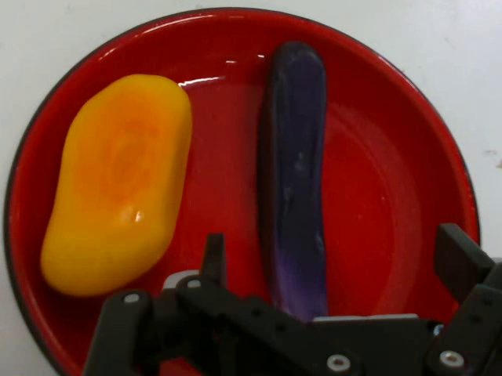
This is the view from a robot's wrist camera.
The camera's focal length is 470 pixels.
(1) How much length does the yellow-orange mango have?
Solution: 12.0 cm.
(2) i need the depth for the dark purple eggplant
Solution: 26.6 cm.
(3) How wide do my fingers need to spread to hold the yellow-orange mango?
Solution: 6.1 cm.
(4) Compute the norm of the vector from the dark purple eggplant located at [293, 113] to the yellow-orange mango located at [110, 229].
Solution: 11.7 cm.
(5) Quick one: depth of the yellow-orange mango?
Solution: 22.0 cm.
